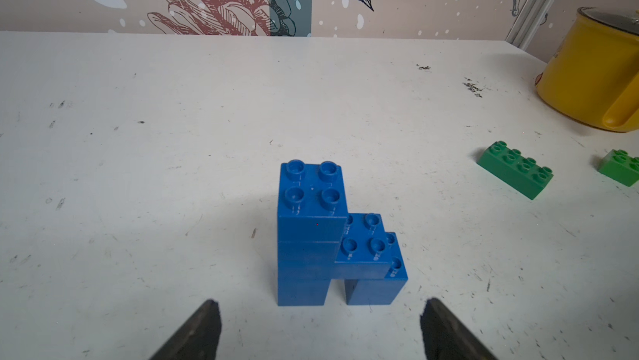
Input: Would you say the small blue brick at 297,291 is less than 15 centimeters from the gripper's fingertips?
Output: Yes
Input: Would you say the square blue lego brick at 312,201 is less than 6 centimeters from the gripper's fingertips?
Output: Yes
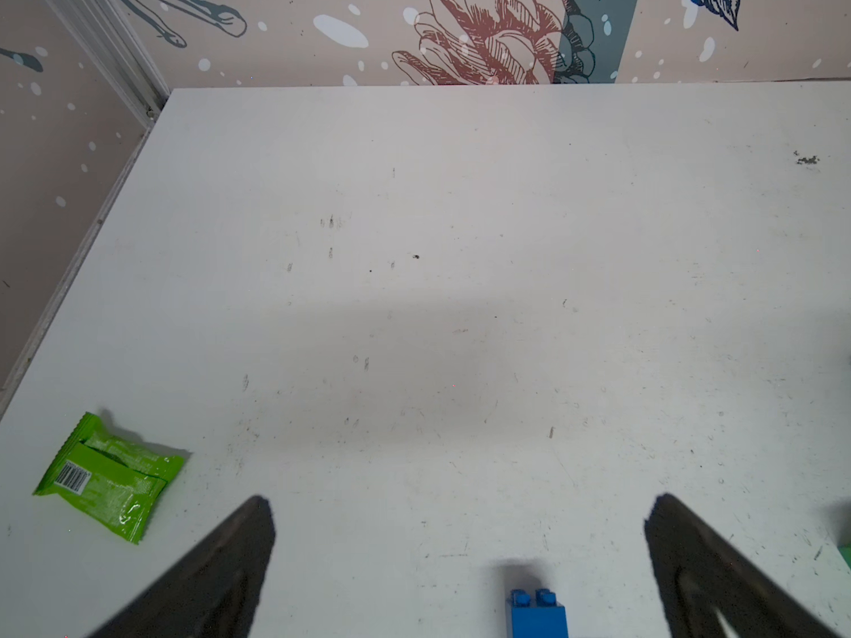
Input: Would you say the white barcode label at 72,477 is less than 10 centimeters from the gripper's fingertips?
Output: No
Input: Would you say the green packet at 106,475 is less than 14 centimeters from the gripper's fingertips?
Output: No
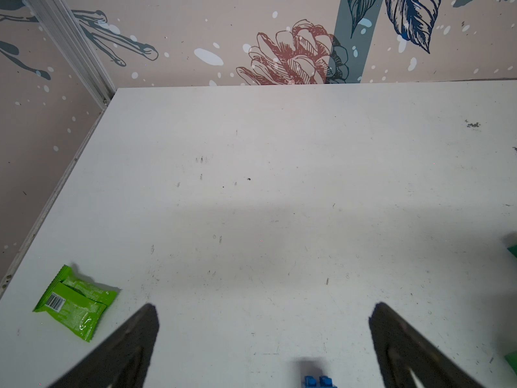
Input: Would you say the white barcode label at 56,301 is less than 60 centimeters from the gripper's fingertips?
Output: Yes
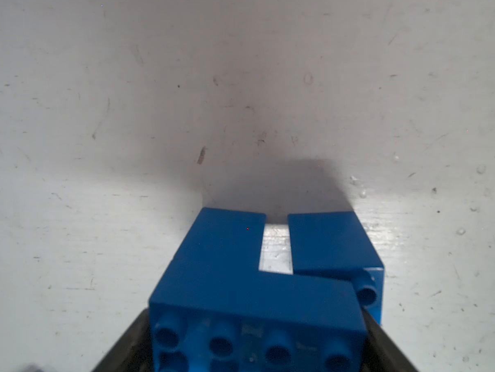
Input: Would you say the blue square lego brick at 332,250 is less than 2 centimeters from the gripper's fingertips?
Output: No
